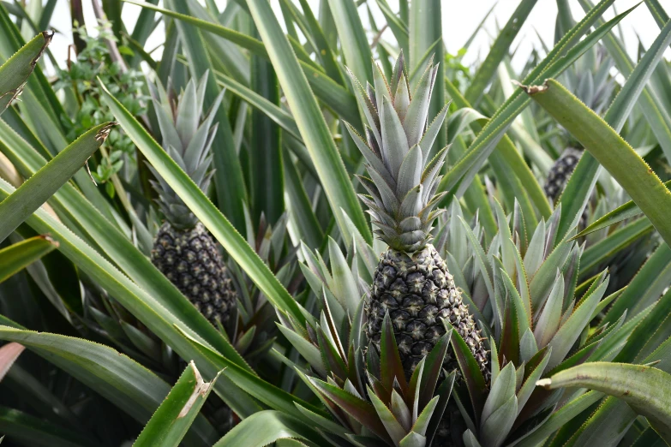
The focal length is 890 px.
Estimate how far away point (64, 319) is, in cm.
135.5
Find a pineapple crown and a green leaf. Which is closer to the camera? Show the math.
Pineapple crown: at (399, 155), depth ≈ 91.9 cm
Green leaf: at (206, 210), depth ≈ 113.1 cm
Depths: 91.9 < 113.1
Answer: pineapple crown
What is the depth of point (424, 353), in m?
0.940
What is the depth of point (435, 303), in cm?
93.1
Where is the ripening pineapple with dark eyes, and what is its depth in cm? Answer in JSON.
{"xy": [407, 218], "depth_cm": 91.4}
